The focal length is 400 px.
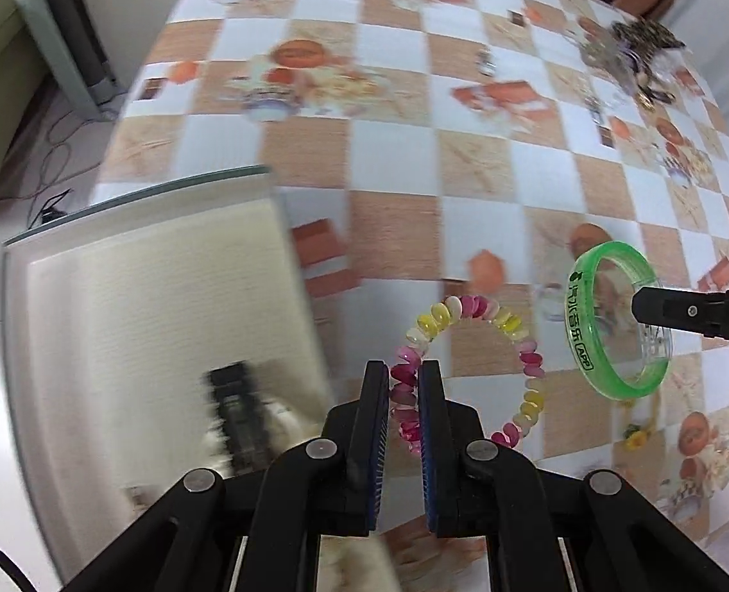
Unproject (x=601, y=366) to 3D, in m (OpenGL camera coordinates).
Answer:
(0.096, -0.031, -0.140)

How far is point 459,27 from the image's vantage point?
0.333 meters

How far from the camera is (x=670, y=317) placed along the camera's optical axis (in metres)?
0.147

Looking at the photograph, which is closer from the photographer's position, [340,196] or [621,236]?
[340,196]

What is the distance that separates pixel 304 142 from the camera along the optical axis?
0.907 ft

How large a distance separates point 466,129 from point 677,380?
0.956 ft

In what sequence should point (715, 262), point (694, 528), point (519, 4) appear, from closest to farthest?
point (694, 528), point (715, 262), point (519, 4)

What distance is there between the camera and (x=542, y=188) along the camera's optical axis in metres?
0.292

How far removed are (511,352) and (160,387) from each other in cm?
22.9

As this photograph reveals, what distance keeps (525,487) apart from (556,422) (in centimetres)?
21.8

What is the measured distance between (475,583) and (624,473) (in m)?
0.144

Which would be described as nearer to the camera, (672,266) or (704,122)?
(672,266)

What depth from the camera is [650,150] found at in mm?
329

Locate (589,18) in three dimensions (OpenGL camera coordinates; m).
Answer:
(0.300, 0.379, -0.378)

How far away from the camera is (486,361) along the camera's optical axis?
0.251 metres

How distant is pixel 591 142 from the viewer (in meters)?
0.316

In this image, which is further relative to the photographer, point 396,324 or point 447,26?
point 447,26

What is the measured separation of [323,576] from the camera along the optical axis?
196mm

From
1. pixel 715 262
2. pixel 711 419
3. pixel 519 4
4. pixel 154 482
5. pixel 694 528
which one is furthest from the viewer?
pixel 519 4

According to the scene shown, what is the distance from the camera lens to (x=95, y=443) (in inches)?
7.83

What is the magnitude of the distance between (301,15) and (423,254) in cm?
26.8

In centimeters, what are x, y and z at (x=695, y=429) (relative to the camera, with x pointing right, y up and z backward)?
(29.9, -13.1, -25.5)

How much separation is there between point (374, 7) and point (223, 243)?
0.286 meters
